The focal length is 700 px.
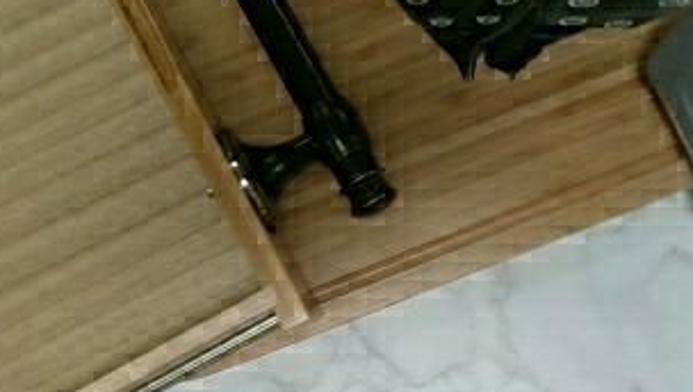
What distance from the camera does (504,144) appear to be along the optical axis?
0.40 meters

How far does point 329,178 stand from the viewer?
398mm

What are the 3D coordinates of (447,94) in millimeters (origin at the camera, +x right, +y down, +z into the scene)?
(58, -58, 402)

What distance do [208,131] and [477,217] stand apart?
0.16 meters

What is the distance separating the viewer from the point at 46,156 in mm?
403

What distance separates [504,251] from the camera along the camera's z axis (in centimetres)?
38.7

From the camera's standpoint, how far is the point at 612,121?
39.4cm

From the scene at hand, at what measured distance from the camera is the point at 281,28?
1.128 ft

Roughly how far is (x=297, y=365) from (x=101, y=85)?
19.7cm

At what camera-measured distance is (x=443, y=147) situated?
39.8cm

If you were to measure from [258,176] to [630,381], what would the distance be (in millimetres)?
236

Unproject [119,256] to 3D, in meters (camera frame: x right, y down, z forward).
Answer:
(-0.126, 0.034, 0.392)

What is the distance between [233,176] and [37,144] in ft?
0.53

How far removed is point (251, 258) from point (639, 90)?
0.793 feet

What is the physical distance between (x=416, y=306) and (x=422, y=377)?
1.54 inches

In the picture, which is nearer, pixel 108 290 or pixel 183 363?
pixel 183 363

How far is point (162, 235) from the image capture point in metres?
0.39

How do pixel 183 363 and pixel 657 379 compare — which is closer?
pixel 183 363

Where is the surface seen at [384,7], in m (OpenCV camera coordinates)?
(0.022, -0.110, 0.411)

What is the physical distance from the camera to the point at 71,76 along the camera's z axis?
16.13 inches
